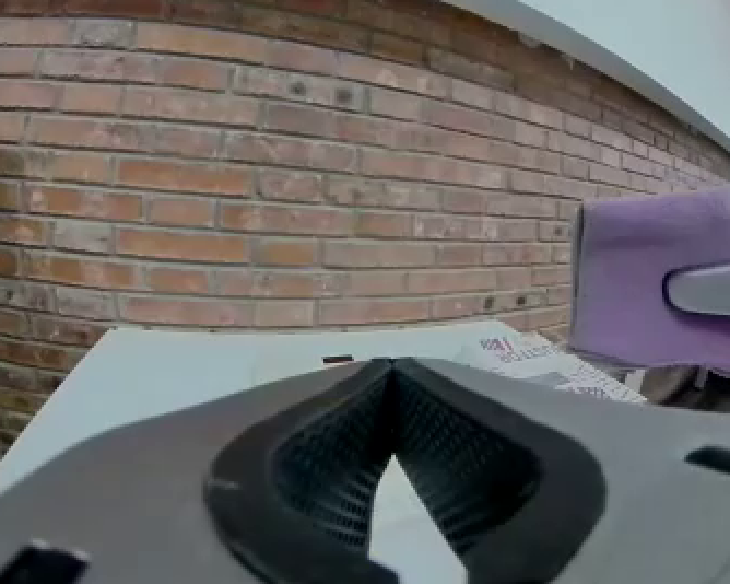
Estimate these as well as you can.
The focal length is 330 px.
Out of the spot at 477,97 and the cloth at pixel 628,270, which is closer in? The cloth at pixel 628,270
distance from camera to the spot at 401,53 (meters)? A rough figure will do. 0.53m
What is the true 3D distance from the spot at 615,217 to the cloth at pixel 628,270 (meters)? A rough figure will do. 0.03m
What's the camera depth reading for the spot at 208,281 (meters)? A rough figure will do. 0.57m
what depth is the spot at 248,335 at
I need it in meters. A rough figure will do. 0.61m
Q: distance between the spot at 477,97 and the spot at 427,79 (meters)? A rough figure will do. 0.13m
Please report the distance between the lens and the spot at 427,79. I need it in meters. A rough figure will do. 0.56m
